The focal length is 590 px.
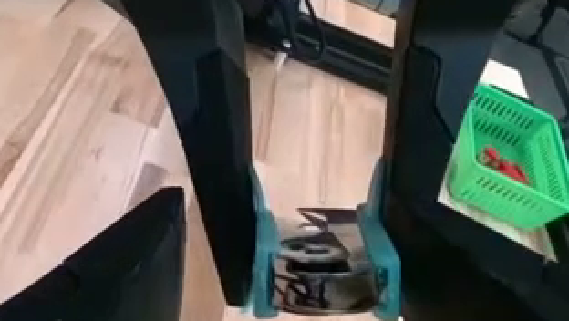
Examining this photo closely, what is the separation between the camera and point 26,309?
0.063 m

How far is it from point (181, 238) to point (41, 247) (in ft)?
1.076

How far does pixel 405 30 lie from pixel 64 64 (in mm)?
454

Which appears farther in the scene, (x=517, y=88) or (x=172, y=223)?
(x=517, y=88)

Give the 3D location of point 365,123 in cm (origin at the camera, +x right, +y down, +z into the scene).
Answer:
(8.4, -4.1, 63.2)

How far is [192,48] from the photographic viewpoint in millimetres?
118

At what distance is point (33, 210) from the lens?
405 millimetres

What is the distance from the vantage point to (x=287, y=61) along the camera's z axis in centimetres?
65.3

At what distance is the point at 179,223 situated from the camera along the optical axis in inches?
3.75

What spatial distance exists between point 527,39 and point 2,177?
322.9 cm

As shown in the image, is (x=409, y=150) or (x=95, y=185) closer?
(x=409, y=150)

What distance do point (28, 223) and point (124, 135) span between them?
0.116 m

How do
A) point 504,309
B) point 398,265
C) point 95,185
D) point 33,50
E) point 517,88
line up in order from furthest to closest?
point 517,88 > point 33,50 > point 95,185 > point 398,265 > point 504,309

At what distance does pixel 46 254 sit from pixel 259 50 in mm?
342

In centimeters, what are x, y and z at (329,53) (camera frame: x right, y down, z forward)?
(4.9, -12.2, 67.0)

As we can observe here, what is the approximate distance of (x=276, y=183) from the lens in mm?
519

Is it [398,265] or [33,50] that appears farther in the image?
[33,50]

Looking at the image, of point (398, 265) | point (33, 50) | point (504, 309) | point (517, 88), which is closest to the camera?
point (504, 309)

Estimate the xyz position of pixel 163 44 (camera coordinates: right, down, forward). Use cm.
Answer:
(-2.5, -2.4, 11.8)

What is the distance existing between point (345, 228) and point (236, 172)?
0.080ft

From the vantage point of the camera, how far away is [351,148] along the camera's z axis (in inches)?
23.37

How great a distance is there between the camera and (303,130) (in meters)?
0.583

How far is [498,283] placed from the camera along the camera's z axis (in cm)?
7.3
